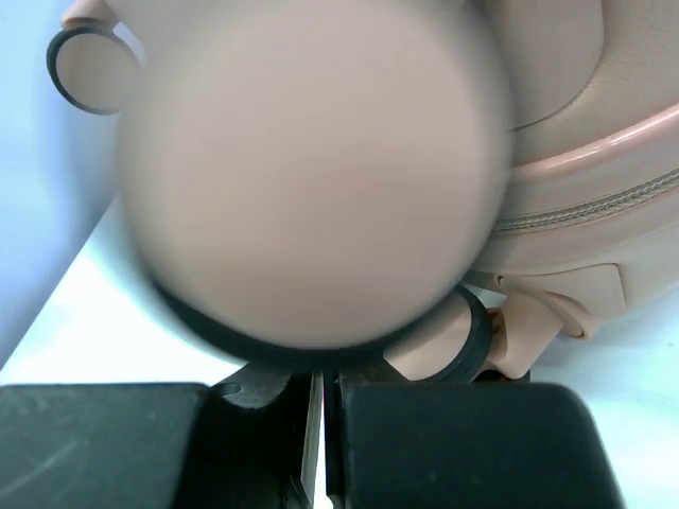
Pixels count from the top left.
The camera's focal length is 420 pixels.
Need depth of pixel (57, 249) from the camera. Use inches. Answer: ~23.7 in
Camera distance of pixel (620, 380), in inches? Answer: ~6.9 in
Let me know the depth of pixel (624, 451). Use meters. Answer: ~0.162 m
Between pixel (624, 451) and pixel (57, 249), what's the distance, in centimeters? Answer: ~68.9 cm
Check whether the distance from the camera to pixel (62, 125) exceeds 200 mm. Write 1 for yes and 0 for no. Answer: 1
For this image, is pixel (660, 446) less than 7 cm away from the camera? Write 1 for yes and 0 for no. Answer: 0
